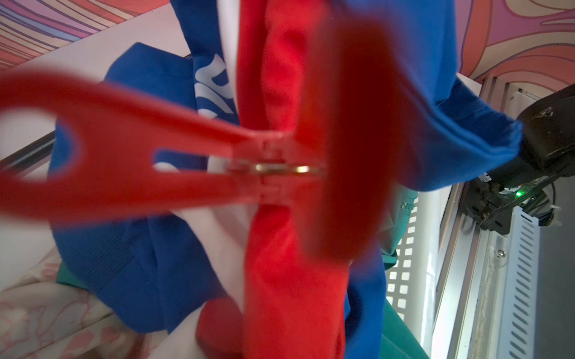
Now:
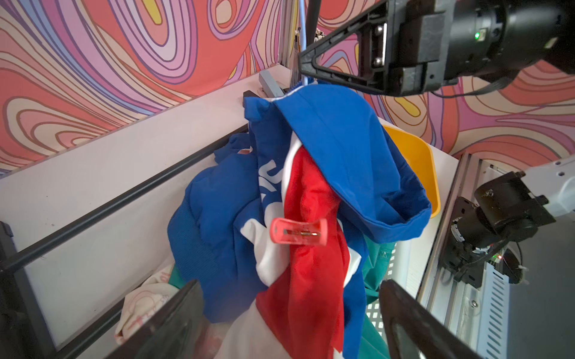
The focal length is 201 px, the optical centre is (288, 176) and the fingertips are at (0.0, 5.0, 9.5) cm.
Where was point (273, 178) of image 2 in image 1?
[225, 88]
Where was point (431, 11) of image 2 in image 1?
out of view
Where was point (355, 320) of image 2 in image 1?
[372, 314]
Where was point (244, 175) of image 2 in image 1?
[167, 83]
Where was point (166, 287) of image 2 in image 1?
[46, 289]
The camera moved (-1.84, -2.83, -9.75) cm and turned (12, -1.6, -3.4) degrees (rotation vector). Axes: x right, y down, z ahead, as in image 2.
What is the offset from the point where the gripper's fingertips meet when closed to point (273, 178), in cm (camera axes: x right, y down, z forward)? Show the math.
Match in image 1: (225, 88)
Lens distortion: small
With the camera's turn undone = (225, 88) rotated by (-12, 1.6, 3.4) degrees = (239, 132)
Disparity in y = 132 - 178 = -46 px
Pixels from centre = 132 - 176 = -44 px
Depth = (focal length * move down - pixels from centre * move ahead) / disparity = (201 * (-2.83) - (-44) * (-9.75)) / (-46) = (-568.83 - 429) / (-46) = -997.83 / (-46) = 21.7 cm
Right of the camera = (x - centre x) * depth / focal length = (273 - 288) * 21.7 / 201 = -1.6 cm
Down from the camera = (y - centre y) * depth / focal length = (178 - 176) * 21.7 / 201 = 0.2 cm
From the fingertips = (right, down, depth) - fingertips = (-1.6, 0.2, 21.7) - (0.0, 5.0, 9.5) = (-1.6, -4.8, 12.2) cm
Between the fingers? no
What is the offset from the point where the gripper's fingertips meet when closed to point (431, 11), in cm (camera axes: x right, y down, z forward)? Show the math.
Match in image 1: out of view, so can't triangulate
Estimated depth ~ 13.5 cm
Right of the camera ~ 9.6 cm
Down from the camera ~ -10.4 cm
From the fingertips = (right, down, depth) - fingertips = (9.6, -10.4, 13.5) - (0.0, 5.0, 9.5) = (9.6, -15.4, 4.0) cm
Between the fingers? no
